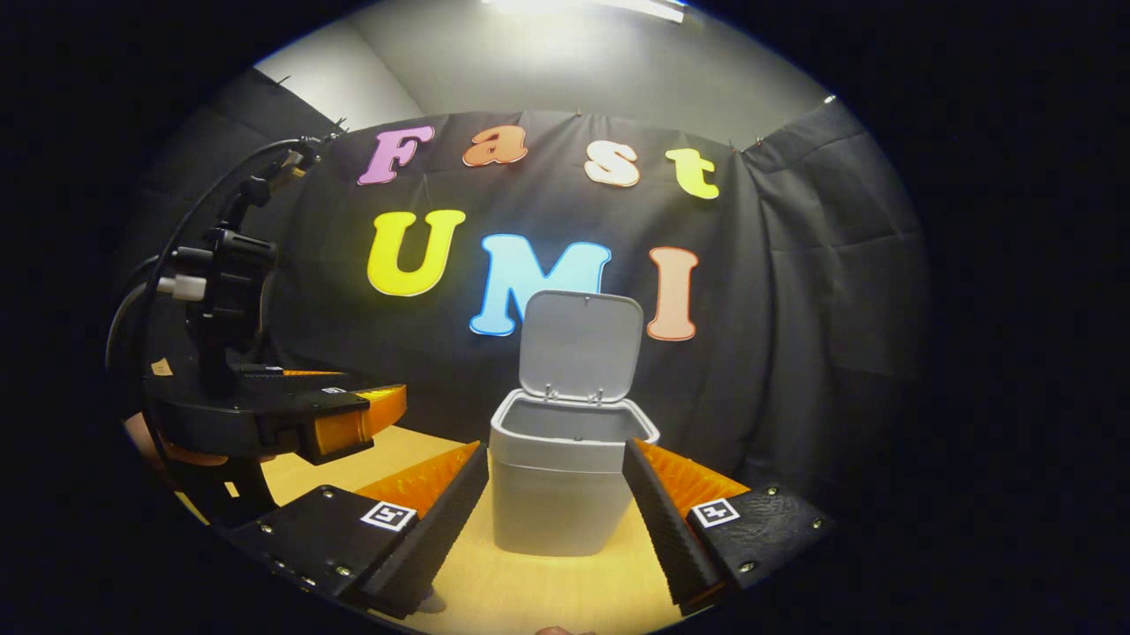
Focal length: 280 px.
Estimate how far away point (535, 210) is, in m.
0.719
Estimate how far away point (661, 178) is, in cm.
75.4
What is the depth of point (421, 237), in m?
0.693
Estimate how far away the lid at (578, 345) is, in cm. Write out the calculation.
Real size: about 19.1 cm
Edges: (521, 341), (637, 351)
Size in pixels = sqrt((637 - 521)^2 + (351 - 341)^2) = 116 px
Depth = focal length * real size / size in pixels = 280 * 19.1 / 116 = 46.1 cm
